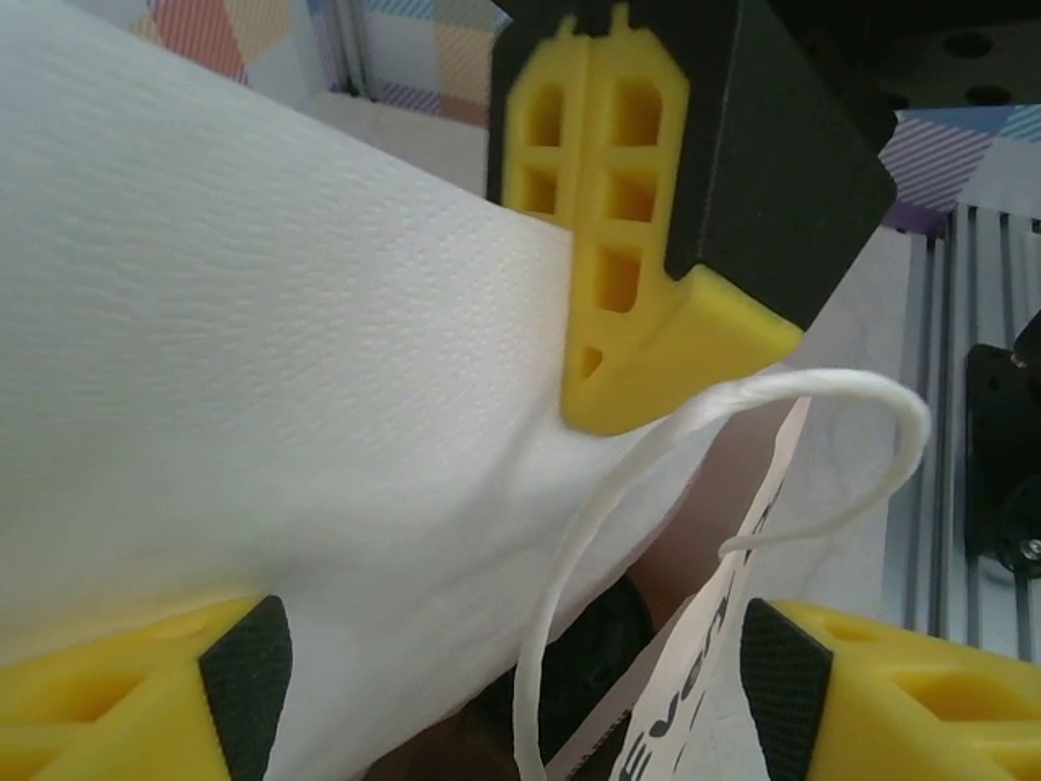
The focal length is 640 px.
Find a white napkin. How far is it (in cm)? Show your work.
Pixel: (280, 345)
Endpoints: (139, 618), (355, 141)
Apparent size = √((355 - 139)² + (618 - 141)²) = 524 px
Physical size ≈ 6.4 cm
Distance = focal length · physical size / apparent size = 640 · 6.4 / 524 = 7.8 cm
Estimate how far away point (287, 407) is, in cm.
7.9
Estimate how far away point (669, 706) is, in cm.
15.0
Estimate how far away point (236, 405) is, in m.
0.074
